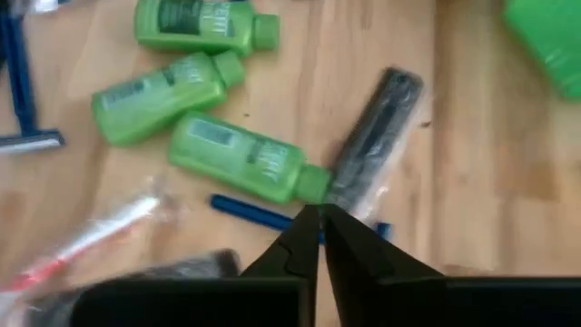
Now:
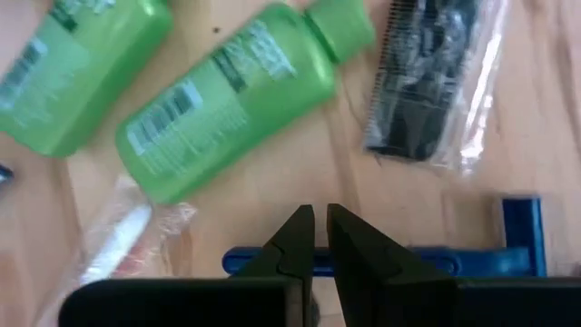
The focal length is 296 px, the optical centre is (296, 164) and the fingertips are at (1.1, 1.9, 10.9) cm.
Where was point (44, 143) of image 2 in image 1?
[115, 133]
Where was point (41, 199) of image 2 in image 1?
[75, 166]
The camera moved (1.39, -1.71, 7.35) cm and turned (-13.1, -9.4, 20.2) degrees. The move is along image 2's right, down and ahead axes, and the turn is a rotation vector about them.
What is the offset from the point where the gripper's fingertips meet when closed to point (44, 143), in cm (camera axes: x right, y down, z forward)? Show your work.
Match in image 1: (115, 133)
Lens distortion: small
With the camera's turn undone = (115, 133) rotated by (13.1, 9.4, -20.2) degrees = (161, 123)
Disparity in x = 161 − 44 = 117 px
Pixels from centre = 161 − 296 = -135 px
Depth = (focal length × move right − pixels from centre × move ahead) ÷ disparity = (296 × 1.39 − (-135) × 7.35) ÷ 117 = (411.44 − (-992.25)) ÷ 117 = 1403.69 ÷ 117 = 12.0 cm
Right of the camera ≈ -10.4 cm
Down from the camera ≈ -0.9 cm
From the fingertips = (right, down, depth) − fingertips = (-10.4, -0.9, 12.0) − (1.1, 1.9, 10.9) = (-11.5, -2.8, 1.1) cm
Would the fingertips close on that exact spot? no
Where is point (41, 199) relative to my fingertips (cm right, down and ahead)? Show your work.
Match in image 1: (75, 166)
Lens distortion: small
With the camera's turn undone = (75, 166) rotated by (13.1, 9.4, -20.2) degrees = (144, 163)
Disparity in x = 144 − 41 = 103 px
Pixels from centre = 144 − 296 = -152 px
Depth = (focal length × move right − pixels from centre × move ahead) ÷ disparity = (296 × 1.39 − (-152) × 7.35) ÷ 103 = (411.44 − (-1117.2)) ÷ 103 = 1528.64 ÷ 103 = 14.8 cm
Right of the camera ≈ -12.9 cm
Down from the camera ≈ 1.8 cm
From the fingertips = (right, down, depth) − fingertips = (-12.9, 1.8, 14.8) − (1.1, 1.9, 10.9) = (-14.0, -0.1, 3.9) cm
Would the fingertips close on that exact spot? no
